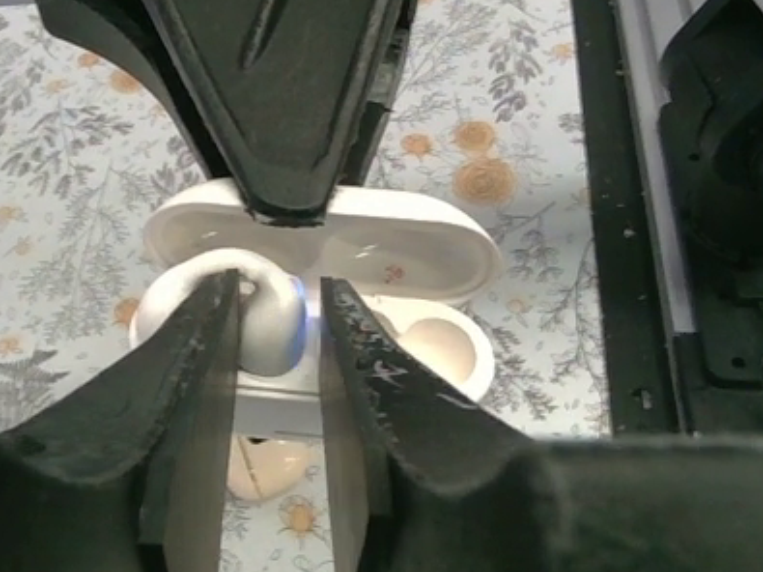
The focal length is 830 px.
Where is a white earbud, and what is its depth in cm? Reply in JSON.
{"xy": [273, 310], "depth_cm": 14.4}
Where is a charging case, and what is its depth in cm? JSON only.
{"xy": [398, 242], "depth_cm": 15.0}
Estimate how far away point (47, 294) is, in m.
0.55
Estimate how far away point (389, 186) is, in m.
0.55
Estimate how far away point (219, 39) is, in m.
0.17
